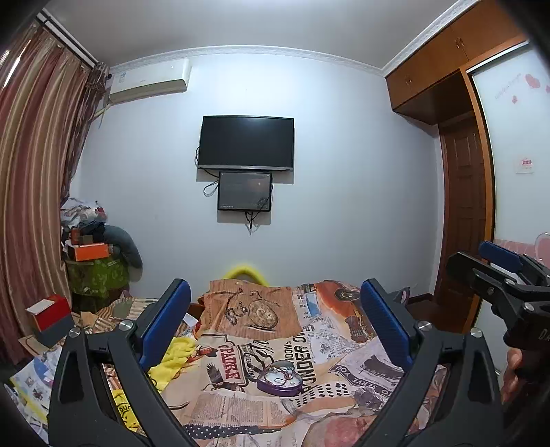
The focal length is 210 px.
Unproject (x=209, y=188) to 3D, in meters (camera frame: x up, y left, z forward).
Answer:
(0.263, 0.519, 1.588)

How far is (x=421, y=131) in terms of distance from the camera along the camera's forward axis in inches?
71.17

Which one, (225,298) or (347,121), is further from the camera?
(347,121)

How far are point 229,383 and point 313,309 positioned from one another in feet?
1.974

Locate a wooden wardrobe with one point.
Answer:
(461, 165)

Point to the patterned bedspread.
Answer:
(241, 406)

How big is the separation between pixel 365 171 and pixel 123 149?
2.206 m

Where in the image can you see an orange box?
(90,251)

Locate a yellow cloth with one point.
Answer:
(175, 358)

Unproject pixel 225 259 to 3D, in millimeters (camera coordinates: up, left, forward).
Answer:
(-296, 397, 1630)

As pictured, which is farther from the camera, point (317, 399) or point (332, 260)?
point (332, 260)

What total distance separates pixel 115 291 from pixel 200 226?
2.738 ft

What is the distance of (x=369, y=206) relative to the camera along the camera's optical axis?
1752 millimetres

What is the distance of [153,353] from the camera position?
2.67 inches

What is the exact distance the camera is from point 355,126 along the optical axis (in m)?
1.705

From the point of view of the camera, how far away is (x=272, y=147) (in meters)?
1.559

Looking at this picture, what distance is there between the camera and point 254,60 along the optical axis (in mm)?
1564

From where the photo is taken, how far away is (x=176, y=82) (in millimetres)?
1380

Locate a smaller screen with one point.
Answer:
(245, 191)

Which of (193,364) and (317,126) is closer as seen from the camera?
(193,364)

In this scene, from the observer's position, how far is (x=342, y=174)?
170.8cm

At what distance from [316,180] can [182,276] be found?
1363mm

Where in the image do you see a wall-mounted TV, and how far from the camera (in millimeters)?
[246, 143], 1534 millimeters
